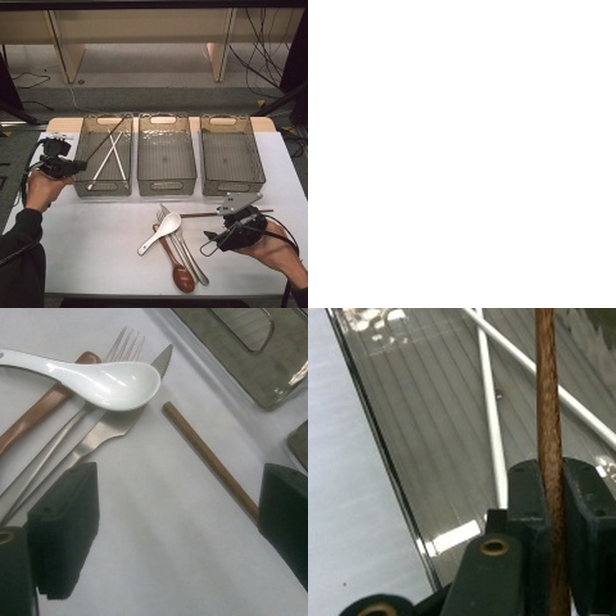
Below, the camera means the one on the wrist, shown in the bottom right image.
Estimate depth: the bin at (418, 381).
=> 9.7in
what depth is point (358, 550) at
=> 8.0in
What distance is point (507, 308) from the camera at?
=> 10.8in
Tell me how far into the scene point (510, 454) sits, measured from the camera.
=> 8.7in
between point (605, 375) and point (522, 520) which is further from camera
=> point (605, 375)
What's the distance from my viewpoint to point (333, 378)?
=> 10.0in
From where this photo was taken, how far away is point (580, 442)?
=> 8.7in
